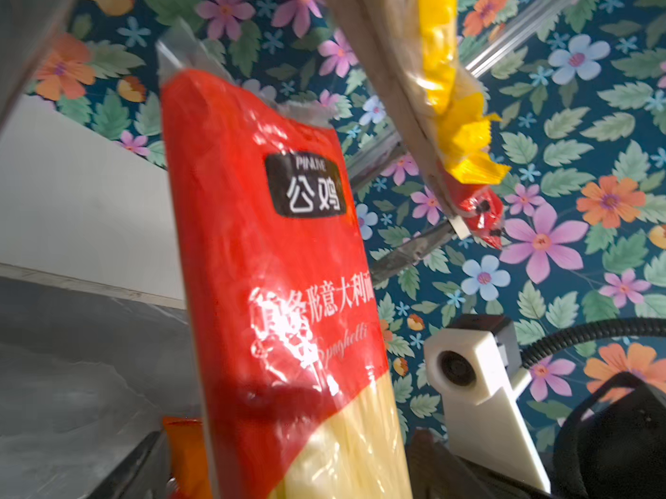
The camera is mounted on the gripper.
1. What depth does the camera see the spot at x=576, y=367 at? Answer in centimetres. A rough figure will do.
around 66 centimetres
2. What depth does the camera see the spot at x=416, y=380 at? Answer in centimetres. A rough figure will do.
around 78 centimetres
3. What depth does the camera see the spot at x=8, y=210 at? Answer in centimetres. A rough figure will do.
around 23 centimetres
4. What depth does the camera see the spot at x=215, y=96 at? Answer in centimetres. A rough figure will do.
around 10 centimetres
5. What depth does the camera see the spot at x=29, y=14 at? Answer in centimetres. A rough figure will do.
around 13 centimetres
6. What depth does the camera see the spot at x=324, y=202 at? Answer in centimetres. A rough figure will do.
around 13 centimetres
